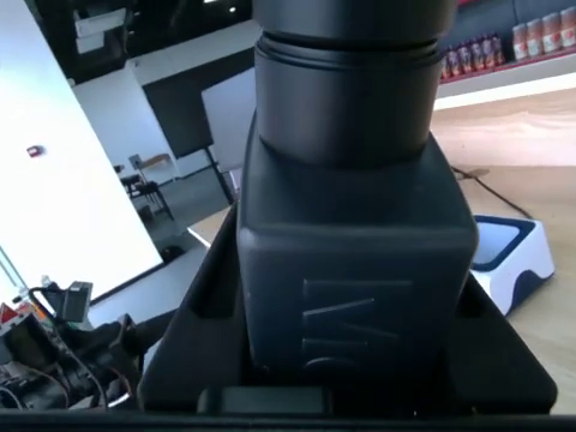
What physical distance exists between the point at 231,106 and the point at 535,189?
2.731 feet

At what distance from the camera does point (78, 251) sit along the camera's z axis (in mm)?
3007

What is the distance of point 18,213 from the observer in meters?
2.830

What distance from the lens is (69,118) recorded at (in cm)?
291.8

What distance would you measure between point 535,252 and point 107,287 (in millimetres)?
3227

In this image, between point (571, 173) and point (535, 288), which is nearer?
point (535, 288)

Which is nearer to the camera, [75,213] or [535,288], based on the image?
[535,288]

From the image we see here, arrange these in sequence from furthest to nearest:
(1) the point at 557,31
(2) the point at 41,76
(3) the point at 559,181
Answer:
(2) the point at 41,76, (1) the point at 557,31, (3) the point at 559,181

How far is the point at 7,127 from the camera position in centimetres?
276.5

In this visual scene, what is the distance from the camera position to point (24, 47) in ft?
9.090

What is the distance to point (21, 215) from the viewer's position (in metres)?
2.835

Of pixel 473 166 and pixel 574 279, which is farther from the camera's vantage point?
pixel 473 166

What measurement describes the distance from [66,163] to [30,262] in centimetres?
76.2

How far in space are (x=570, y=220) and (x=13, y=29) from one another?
344.3 cm

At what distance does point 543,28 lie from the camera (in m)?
1.708

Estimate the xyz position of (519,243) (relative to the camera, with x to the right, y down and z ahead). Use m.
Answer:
(0.236, 0.028, 0.393)

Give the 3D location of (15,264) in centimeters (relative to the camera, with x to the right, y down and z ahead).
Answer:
(-195.6, 35.1, 283.9)

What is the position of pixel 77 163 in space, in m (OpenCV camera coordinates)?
(-1.576, -0.390, 2.965)

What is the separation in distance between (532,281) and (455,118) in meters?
0.415

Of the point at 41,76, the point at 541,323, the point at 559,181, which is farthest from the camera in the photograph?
the point at 41,76

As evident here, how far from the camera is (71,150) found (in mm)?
2940

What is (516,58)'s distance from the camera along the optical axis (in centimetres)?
184.8

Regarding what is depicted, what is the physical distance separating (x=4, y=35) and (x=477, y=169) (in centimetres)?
326.1
